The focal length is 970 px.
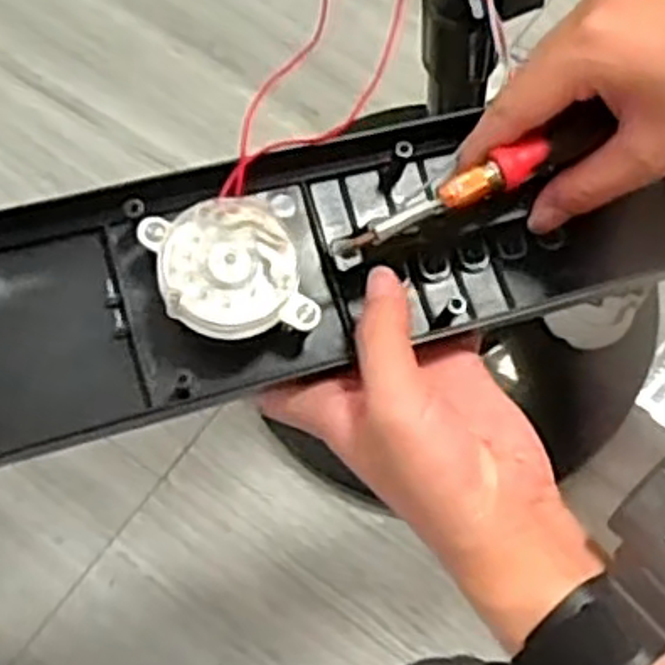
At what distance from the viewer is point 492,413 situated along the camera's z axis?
1.230ft

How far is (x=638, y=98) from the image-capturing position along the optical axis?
0.330 meters

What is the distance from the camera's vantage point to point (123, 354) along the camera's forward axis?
387 millimetres

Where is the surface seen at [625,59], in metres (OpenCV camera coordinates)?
(0.101, -0.094, 0.326)

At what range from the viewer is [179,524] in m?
0.901

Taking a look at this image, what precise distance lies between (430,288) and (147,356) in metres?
0.118

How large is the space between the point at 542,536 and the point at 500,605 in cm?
2.9

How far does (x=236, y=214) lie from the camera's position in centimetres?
37.0

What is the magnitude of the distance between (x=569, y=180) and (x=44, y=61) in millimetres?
836

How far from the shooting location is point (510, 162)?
36.1 cm

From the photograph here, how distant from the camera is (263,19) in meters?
1.070

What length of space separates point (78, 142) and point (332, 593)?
1.743 feet

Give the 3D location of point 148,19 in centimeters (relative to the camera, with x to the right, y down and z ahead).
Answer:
(-19.5, -33.9, 108.2)

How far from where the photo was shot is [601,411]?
0.888 m

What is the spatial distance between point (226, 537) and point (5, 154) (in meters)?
0.467

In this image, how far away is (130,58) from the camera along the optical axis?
1067 mm

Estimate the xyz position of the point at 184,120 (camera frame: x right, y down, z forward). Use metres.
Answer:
(-0.152, -0.222, 1.043)
